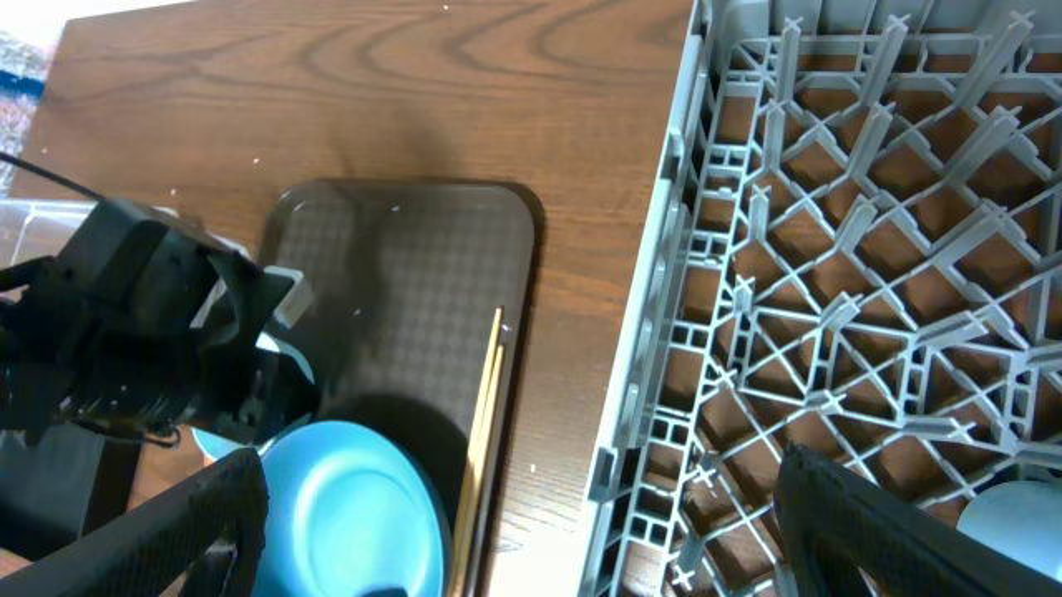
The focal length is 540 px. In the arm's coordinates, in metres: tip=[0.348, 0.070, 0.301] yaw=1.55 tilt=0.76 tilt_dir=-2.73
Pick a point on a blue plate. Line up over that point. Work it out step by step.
Blue plate: at (355, 523)
Where the gripper would land: (688, 447)
Error right in the picture ≈ -0.275 m
Error up in the picture ≈ -0.068 m
Picture right, in the arm's axes = (cos(yaw), sin(yaw)) = (cos(1.55), sin(1.55)) = (0.021, 1.000)
Picture up, in the arm's axes = (-sin(yaw), cos(yaw)) = (-1.000, 0.021)
Move = error right × picture right + error up × picture up = -0.275 × (0.021, 1.000) + (-0.068) × (-1.000, 0.021) = (0.062, -0.276) m
Goal = tip + move = (0.348, 0.070) + (0.062, -0.276) = (0.410, -0.206) m
Distance to move = √(0.062² + (-0.276)²) = 0.283 m
Lined up before moving (within 0.02 m)? 0.283 ≥ 0.02, so no
